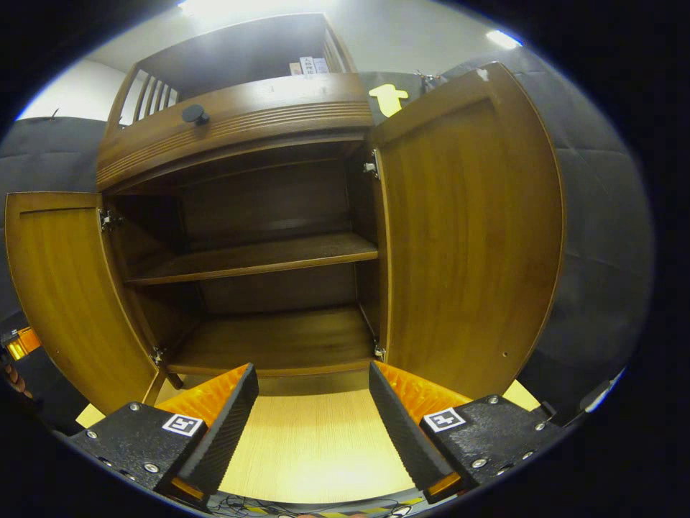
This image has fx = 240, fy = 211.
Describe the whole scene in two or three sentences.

A brown wooden cabinet stands with both doors wide open, showing an empty interior divided by a shelf. Above the doors is a drawer front with a dark knob, and dark material covers the background on both sides. Two gripper fingers with black and orange parts reach in from the bottom over a light wood-grain surface.

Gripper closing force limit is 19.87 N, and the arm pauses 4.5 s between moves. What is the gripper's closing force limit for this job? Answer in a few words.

19.87 N

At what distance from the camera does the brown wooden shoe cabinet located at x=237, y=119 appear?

About 276 mm

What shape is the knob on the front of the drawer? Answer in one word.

Round

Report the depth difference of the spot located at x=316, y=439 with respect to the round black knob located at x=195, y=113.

About 98 mm

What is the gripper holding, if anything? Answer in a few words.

Nothing, it is empty

